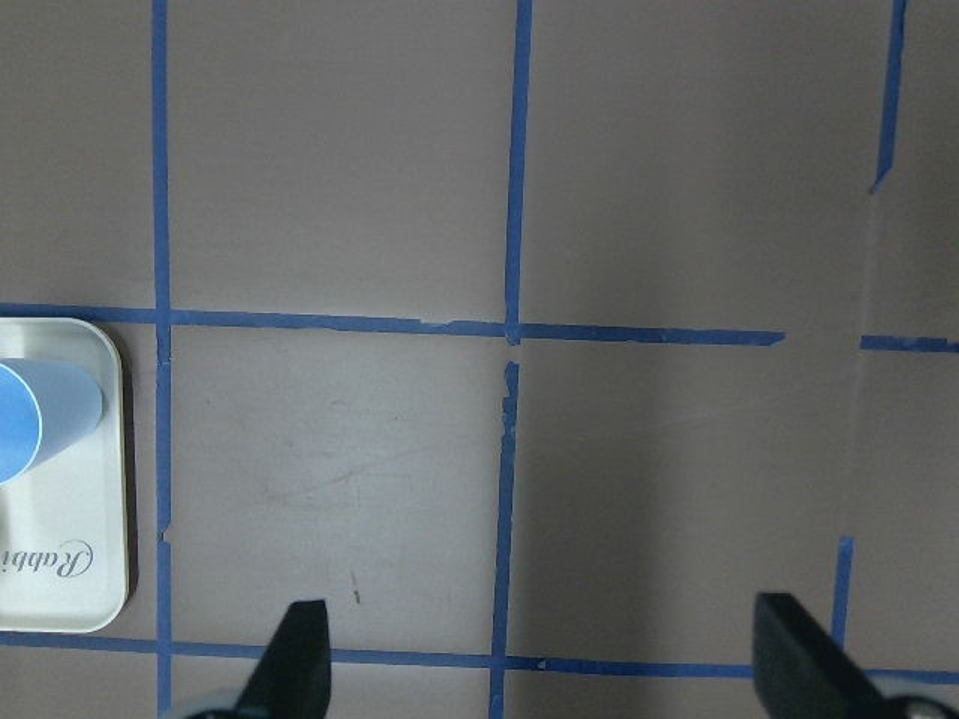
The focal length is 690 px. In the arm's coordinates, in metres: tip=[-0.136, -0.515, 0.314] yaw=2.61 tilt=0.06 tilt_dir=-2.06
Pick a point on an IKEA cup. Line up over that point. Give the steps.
IKEA cup: pixel (51, 403)
Going straight down, the gripper lands at: (506, 418)
Error right in the picture ≈ -0.271 m
Error up in the picture ≈ 0.024 m
Picture right, in the arm's axes = (cos(yaw), sin(yaw)) = (cos(2.61), sin(2.61)) = (-0.862, 0.507)
Picture up, in the arm's axes = (-sin(yaw), cos(yaw)) = (-0.507, -0.862)
Move = error right * picture right + error up * picture up = -0.271 * (-0.862, 0.507) + 0.024 * (-0.507, -0.862) = (0.221, -0.158) m
Target = tip + move = (-0.136, -0.515) + (0.221, -0.158) = (0.085, -0.673) m
Distance to move = sqrt(0.221^2 + (-0.158)^2) = 0.272 m
Already lined up (within 0.02 m)? 0.272 >= 0.02, so no
